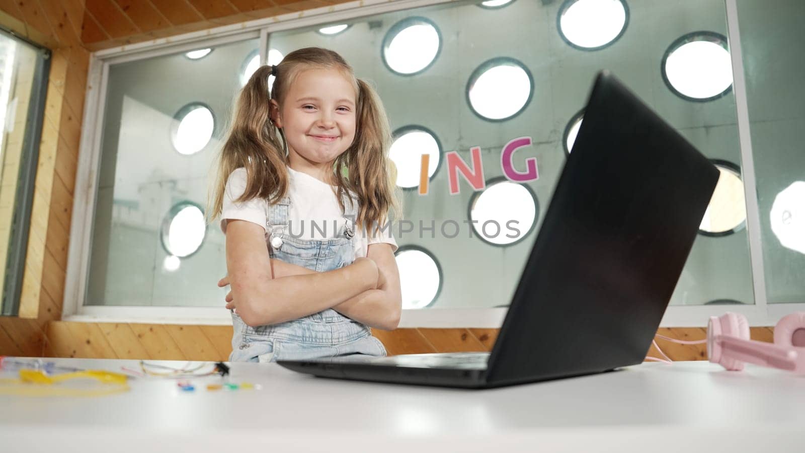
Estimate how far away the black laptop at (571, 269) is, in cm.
37.1
